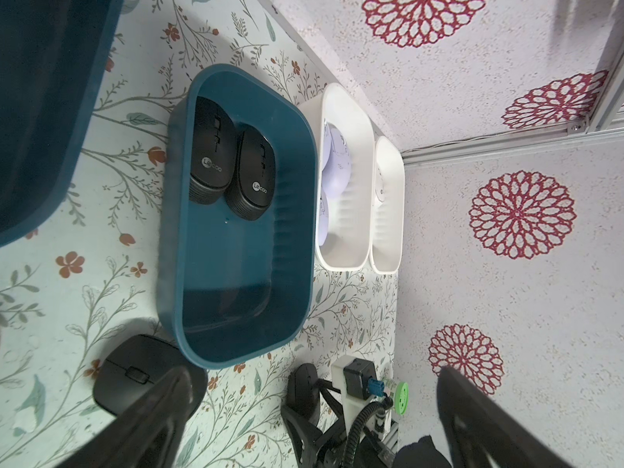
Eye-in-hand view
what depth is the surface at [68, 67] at Approximately 17.9 cm.
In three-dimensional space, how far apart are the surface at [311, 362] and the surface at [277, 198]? Approximately 25.0 cm.
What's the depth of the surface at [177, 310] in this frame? Approximately 19.3 cm.
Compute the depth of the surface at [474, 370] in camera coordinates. Approximately 67.8 cm.
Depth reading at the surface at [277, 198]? Approximately 34.8 cm.
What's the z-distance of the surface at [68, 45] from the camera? Approximately 18.8 cm.
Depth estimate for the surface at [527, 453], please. Approximately 5.9 cm.
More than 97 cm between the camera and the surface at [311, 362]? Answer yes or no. No.
